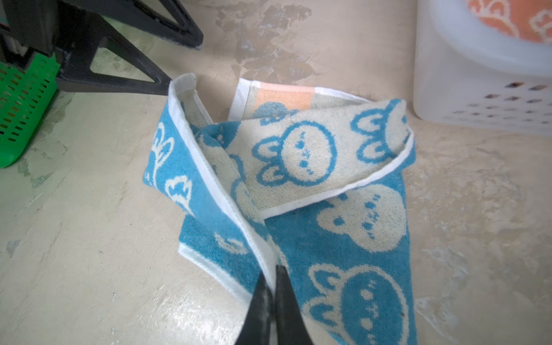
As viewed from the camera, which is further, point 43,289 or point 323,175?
point 43,289

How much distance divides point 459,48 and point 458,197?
126mm

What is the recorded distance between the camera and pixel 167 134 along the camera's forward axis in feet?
0.505

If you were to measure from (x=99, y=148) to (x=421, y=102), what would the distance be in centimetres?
34.5

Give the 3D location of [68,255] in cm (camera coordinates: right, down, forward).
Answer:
(-21.3, 8.3, 20.2)

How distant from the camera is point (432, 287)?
14.8cm

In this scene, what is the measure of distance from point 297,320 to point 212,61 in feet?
0.879

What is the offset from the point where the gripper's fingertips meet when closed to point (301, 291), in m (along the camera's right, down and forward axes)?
(0.022, 0.035, 0.052)

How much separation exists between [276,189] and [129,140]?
192mm

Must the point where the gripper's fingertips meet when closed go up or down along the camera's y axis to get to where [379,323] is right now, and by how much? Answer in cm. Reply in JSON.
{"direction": "down", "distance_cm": 5.0}

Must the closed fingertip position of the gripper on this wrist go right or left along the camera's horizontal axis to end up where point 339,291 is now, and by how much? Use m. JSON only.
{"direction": "right", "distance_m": 0.051}

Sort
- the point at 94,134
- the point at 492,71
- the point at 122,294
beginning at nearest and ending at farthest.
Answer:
the point at 492,71 < the point at 122,294 < the point at 94,134

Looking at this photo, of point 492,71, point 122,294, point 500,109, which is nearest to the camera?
point 492,71

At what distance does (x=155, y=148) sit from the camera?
0.164 m

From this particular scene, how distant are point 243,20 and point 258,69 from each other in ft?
0.268

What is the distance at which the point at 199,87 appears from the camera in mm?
238

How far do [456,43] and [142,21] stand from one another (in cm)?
17.1

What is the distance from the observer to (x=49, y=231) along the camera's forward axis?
213mm

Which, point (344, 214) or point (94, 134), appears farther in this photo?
point (94, 134)

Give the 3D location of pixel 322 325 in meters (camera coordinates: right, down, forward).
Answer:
(0.036, 0.106, 0.142)

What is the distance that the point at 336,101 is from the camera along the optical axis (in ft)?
0.660

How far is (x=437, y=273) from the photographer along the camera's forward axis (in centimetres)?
15.0

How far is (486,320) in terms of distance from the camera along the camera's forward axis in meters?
0.138

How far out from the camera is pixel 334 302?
0.466 feet

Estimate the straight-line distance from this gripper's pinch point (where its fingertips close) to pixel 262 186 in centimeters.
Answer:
8.5

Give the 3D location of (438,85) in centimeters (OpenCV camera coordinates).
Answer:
(11.3, -5.4, 13.3)

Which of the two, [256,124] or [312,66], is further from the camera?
[312,66]
